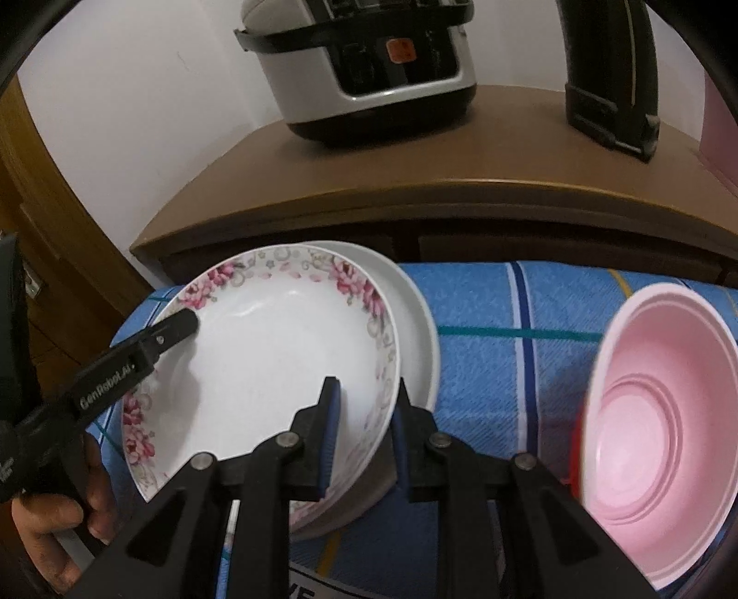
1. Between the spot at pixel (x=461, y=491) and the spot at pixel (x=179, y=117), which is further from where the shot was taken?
Out of the spot at pixel (x=179, y=117) and the spot at pixel (x=461, y=491), the one further from the camera is the spot at pixel (x=179, y=117).
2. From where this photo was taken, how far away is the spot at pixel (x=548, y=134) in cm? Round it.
Measured from the camera, the spot at pixel (x=548, y=134) is 17 centimeters away.
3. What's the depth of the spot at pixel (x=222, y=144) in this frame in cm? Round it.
The estimated depth of the spot at pixel (x=222, y=144) from the camera is 43 centimeters.
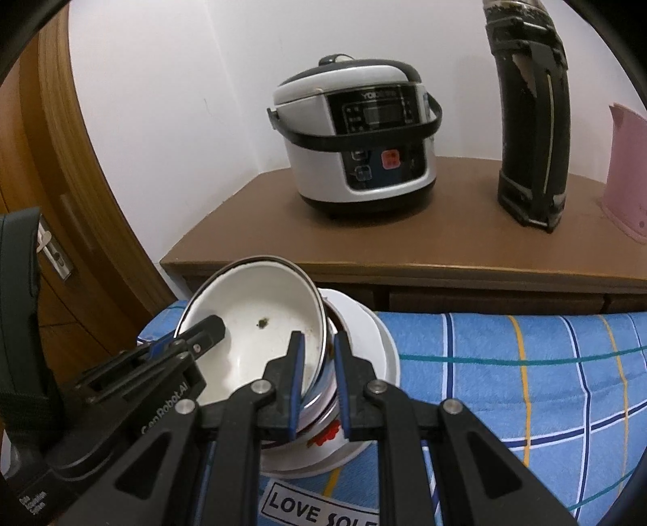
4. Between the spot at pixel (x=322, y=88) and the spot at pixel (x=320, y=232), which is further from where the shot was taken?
Out of the spot at pixel (x=320, y=232) and the spot at pixel (x=322, y=88), the one further from the camera is the spot at pixel (x=320, y=232).
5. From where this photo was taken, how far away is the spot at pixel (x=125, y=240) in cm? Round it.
Measured from the camera, the spot at pixel (x=125, y=240) is 31 centimeters away.
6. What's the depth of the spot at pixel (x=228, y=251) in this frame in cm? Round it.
The estimated depth of the spot at pixel (x=228, y=251) from the camera is 35 centimeters.
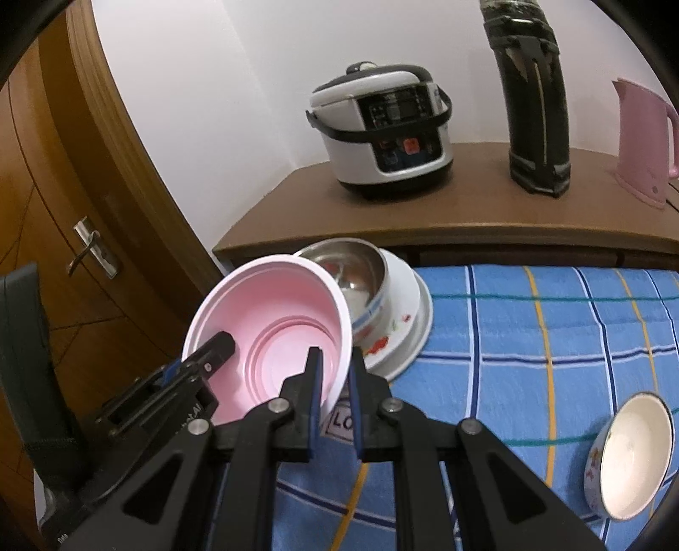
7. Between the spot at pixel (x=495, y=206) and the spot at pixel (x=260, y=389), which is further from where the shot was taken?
Out of the spot at pixel (x=260, y=389) and the spot at pixel (x=495, y=206), the one further from the camera is the spot at pixel (x=495, y=206).
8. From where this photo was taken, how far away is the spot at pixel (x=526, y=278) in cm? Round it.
Measured from the camera, the spot at pixel (x=526, y=278) is 24 centimeters away.
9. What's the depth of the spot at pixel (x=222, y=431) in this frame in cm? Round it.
The estimated depth of the spot at pixel (x=222, y=431) from the camera is 7 centimeters.
